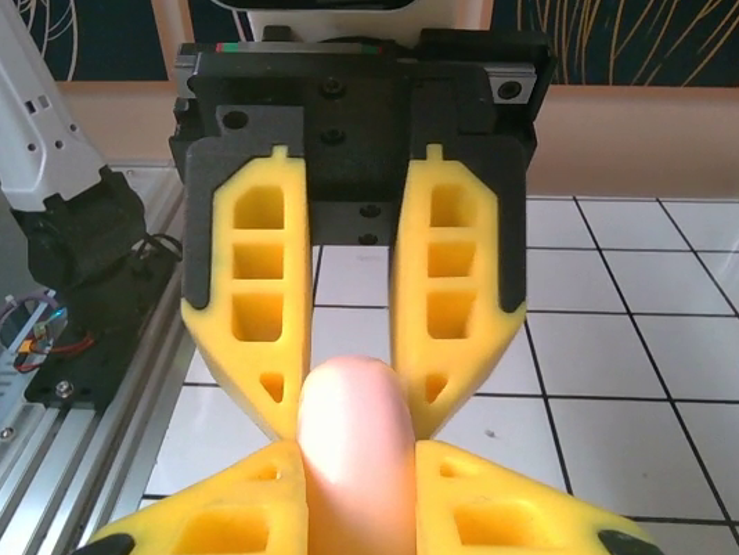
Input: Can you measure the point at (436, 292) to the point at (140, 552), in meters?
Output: about 0.073 m
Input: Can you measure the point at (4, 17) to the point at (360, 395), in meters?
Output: about 0.389 m
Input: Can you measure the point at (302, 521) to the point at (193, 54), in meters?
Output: about 0.113 m
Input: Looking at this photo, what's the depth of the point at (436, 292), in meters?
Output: about 0.115 m
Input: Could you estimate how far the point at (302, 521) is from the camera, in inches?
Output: about 2.6 in
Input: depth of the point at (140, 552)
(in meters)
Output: about 0.060 m
